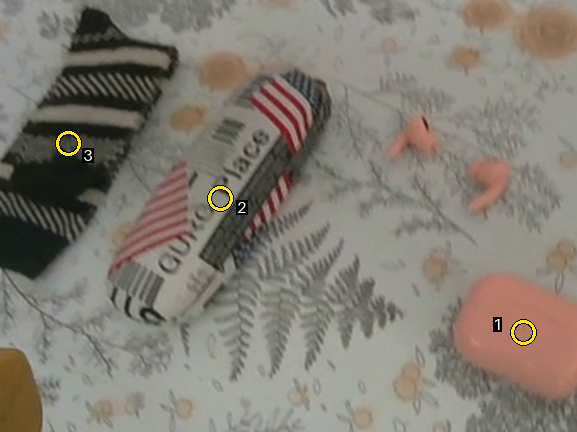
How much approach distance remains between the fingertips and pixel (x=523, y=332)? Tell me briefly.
About 161 mm.
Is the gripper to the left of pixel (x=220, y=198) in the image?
No
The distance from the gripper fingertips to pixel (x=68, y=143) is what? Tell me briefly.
roughly 366 mm
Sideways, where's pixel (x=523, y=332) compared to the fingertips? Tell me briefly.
Best guess: 67 mm to the right.
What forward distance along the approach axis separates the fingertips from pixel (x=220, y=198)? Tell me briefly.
227 mm along the approach axis.
